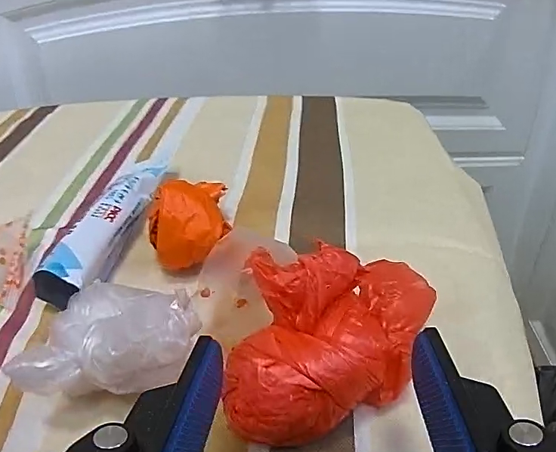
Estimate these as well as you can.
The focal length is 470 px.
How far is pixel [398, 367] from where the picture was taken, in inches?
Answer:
5.9 in.
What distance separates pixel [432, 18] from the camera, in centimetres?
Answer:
51.0 cm.
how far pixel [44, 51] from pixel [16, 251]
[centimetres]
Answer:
39.8 cm.
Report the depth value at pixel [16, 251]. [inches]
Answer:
8.6 in.
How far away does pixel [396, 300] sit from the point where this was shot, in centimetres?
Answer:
16.2 cm.
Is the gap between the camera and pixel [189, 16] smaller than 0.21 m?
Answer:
No.
